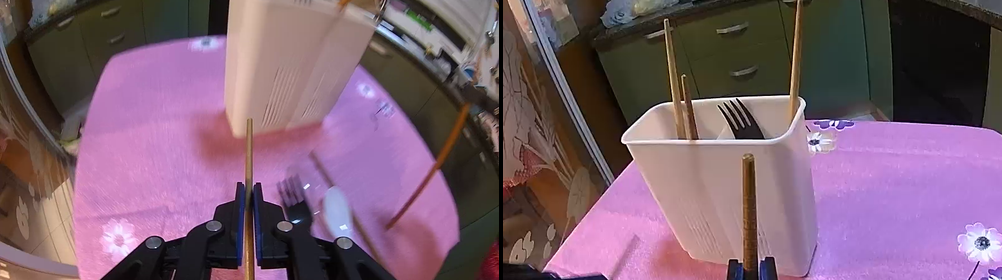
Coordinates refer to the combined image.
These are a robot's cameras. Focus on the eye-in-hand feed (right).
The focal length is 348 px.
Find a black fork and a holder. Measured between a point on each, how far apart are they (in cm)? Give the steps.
Black fork: pixel (740, 118), depth ≈ 28.6 cm
Holder: pixel (726, 188), depth ≈ 26.2 cm
Offset across the image ≈ 6.0 cm
Depth offset = 28.6 − 26.2 = 2.4 cm
Total distance = √(offset across the image² + depth offset²) = √(6.0² + 2.4²) = 6.5 cm
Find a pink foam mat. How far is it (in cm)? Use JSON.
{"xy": [916, 211], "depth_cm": 34.3}
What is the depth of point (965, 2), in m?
0.723
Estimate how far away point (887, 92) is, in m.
1.531
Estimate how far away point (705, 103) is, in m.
0.292
